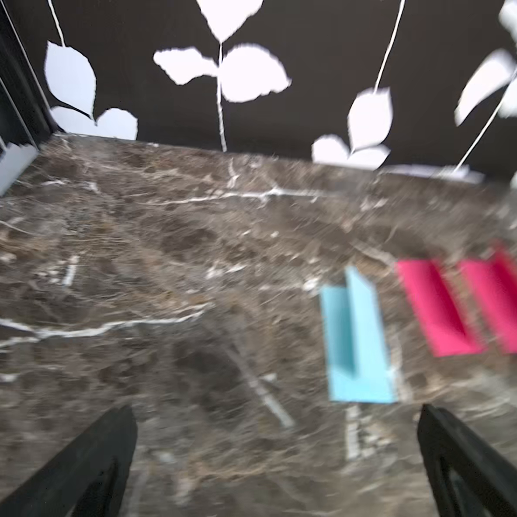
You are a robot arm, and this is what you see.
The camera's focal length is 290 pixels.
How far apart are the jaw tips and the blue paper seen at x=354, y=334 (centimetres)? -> approx. 22.2 centimetres
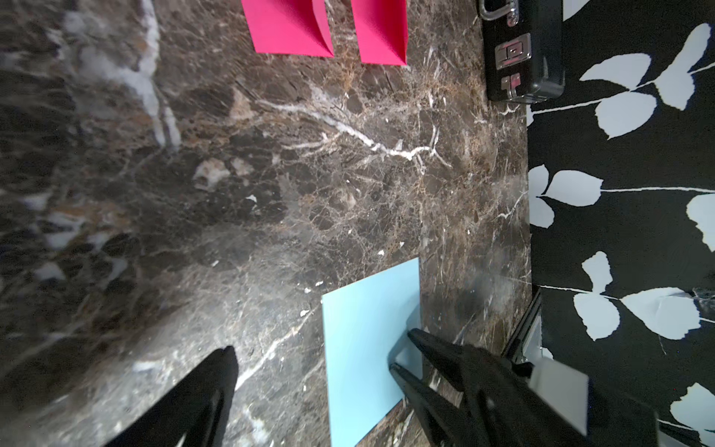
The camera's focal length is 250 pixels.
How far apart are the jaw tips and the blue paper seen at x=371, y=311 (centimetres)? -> approx. 10.6 centimetres
